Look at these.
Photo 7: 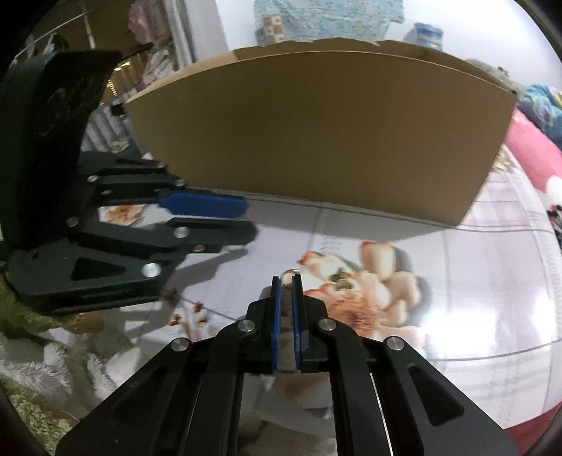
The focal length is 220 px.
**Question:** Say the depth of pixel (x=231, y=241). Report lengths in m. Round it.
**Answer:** 0.11 metres

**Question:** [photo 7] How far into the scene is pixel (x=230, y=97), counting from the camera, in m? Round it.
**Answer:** 0.10 metres

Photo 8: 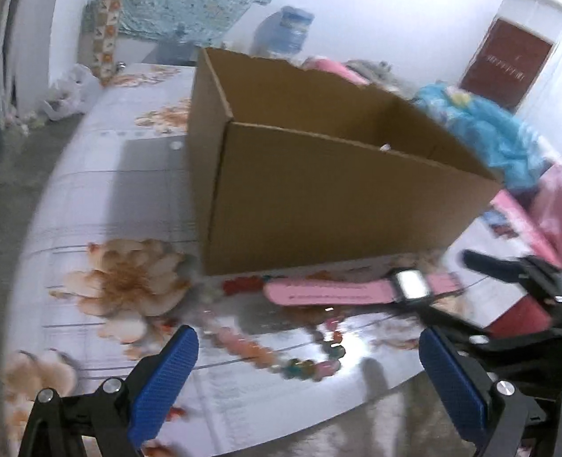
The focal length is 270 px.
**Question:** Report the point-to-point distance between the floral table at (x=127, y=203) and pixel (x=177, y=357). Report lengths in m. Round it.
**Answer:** 0.16 metres

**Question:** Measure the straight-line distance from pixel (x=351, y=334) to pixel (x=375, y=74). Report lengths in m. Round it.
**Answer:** 0.90 metres

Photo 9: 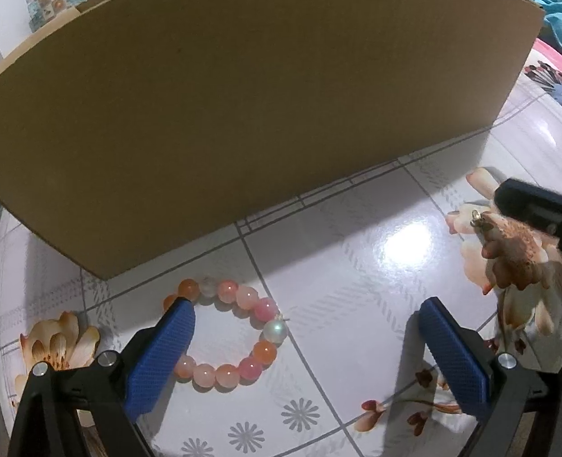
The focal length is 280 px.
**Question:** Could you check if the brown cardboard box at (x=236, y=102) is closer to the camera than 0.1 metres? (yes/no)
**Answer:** yes

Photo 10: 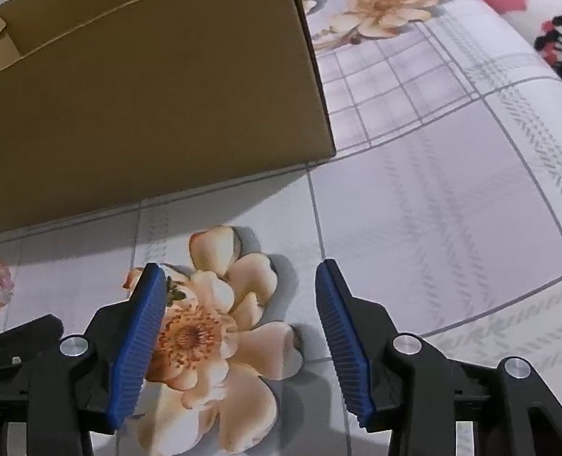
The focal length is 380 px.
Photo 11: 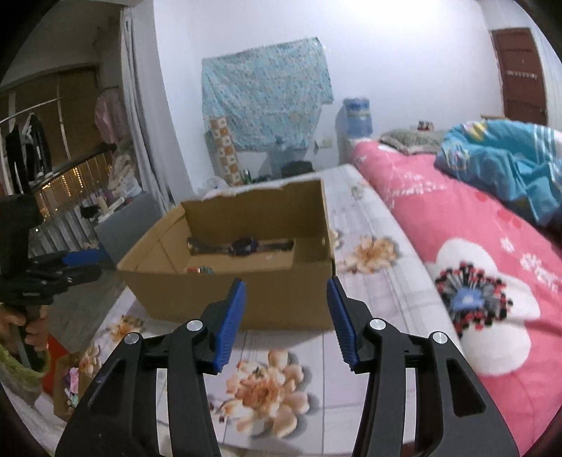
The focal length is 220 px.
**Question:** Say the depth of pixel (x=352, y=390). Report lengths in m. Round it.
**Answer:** 0.16 metres

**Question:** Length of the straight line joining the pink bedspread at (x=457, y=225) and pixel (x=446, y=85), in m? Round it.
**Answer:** 2.15 metres

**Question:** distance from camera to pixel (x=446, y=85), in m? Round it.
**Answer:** 1.30 metres

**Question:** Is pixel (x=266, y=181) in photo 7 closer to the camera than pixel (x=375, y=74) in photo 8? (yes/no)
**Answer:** yes

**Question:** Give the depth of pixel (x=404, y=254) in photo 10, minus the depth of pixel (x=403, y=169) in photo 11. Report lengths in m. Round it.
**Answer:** -0.37 metres

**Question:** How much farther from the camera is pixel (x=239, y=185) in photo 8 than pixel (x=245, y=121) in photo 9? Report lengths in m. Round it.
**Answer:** 0.04 metres

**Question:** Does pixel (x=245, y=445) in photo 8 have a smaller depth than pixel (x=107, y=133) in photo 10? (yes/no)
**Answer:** yes

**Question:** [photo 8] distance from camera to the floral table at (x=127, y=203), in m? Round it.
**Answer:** 0.20 metres

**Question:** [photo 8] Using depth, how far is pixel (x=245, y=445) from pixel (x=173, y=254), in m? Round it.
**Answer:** 0.13 metres

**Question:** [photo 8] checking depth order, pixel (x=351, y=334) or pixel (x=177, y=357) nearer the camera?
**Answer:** pixel (x=177, y=357)

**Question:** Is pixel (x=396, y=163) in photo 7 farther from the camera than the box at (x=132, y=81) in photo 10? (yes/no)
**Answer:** no

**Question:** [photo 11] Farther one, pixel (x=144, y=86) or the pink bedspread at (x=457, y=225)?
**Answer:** pixel (x=144, y=86)

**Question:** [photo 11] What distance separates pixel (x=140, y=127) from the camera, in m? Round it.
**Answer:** 1.32 metres

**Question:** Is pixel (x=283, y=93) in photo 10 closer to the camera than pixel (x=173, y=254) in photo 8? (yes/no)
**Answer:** yes

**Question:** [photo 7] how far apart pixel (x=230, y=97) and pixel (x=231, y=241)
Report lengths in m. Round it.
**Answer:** 0.08 metres

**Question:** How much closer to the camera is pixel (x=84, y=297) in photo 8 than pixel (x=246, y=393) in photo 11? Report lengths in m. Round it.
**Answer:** 0.04 metres

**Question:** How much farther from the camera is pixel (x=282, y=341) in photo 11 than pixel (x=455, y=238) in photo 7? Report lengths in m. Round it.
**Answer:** 0.10 metres

